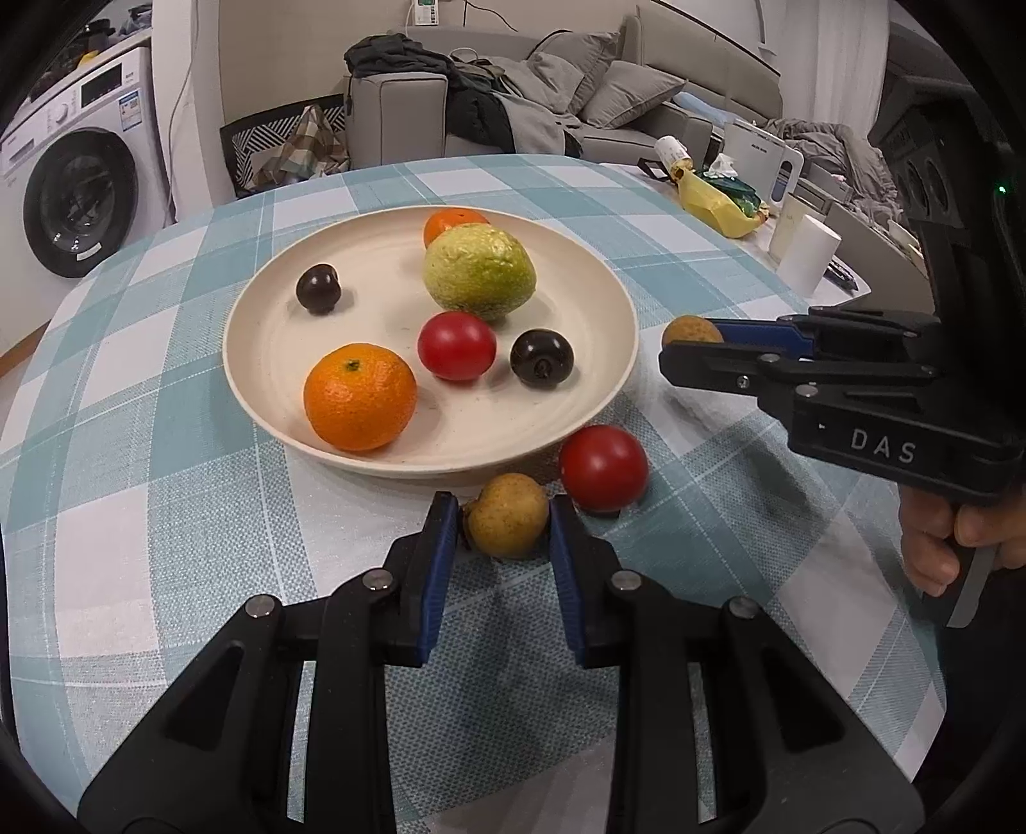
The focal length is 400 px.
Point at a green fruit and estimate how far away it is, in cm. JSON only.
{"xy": [479, 271], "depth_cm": 18.2}
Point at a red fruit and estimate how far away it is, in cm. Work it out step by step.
Location: (603, 467)
Edge pixels: (603, 425), (603, 512)
Size in the image = 512 - 425 = 87 px
Actual size ≈ 3.3 cm
Depth = focal length · actual size / size in the image = 400 · 3.3 / 87 = 15.2 cm
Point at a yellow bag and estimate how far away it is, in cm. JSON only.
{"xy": [699, 198], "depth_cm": 62.9}
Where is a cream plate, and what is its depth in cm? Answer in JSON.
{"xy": [482, 424], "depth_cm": 17.5}
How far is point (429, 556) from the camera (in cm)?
8.9
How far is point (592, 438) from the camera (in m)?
0.15
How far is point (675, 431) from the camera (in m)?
0.19
